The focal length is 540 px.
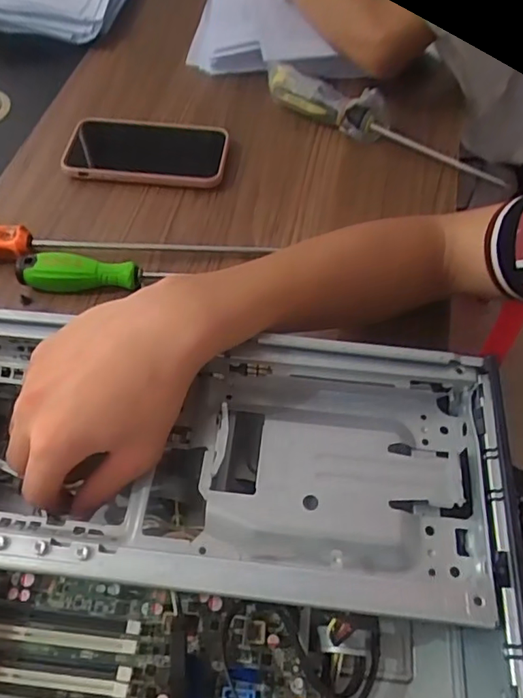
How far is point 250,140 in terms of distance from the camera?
0.567 meters

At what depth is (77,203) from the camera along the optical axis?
52.7 cm

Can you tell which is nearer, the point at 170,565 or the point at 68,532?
the point at 170,565

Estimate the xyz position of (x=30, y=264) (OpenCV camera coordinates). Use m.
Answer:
(-0.185, -0.067, 0.435)

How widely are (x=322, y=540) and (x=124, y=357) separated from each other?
137 millimetres

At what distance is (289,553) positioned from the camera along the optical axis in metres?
0.279

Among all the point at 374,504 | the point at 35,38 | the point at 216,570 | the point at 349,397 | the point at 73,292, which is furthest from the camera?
the point at 35,38

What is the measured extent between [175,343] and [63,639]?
0.600 feet

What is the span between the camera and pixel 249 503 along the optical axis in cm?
28.6

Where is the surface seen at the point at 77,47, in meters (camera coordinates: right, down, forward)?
(-0.241, -0.395, 0.712)

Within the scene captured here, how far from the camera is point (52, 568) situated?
25.2 cm

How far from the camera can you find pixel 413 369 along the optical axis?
311mm

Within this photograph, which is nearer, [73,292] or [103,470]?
[103,470]

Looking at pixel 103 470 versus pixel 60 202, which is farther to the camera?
pixel 60 202

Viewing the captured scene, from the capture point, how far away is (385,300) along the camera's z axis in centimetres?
38.8

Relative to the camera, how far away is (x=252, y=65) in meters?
0.680

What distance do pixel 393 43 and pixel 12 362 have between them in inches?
18.26

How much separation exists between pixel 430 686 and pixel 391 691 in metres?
0.022

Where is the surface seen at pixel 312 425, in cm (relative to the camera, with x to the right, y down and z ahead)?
(2.9, 4.3, 31.1)

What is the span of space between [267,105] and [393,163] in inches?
5.86

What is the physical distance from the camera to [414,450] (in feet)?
1.025

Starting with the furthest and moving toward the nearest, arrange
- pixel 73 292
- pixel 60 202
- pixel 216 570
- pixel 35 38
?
pixel 35 38
pixel 60 202
pixel 73 292
pixel 216 570

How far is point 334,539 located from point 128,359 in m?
0.139
